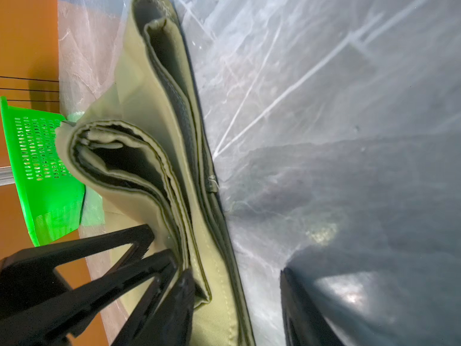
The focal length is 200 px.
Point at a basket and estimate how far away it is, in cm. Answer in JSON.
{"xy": [51, 192], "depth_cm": 38.7}
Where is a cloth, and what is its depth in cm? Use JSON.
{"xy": [158, 196], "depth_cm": 14.7}
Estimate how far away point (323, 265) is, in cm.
8.3
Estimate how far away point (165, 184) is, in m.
0.136
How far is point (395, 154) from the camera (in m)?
0.060
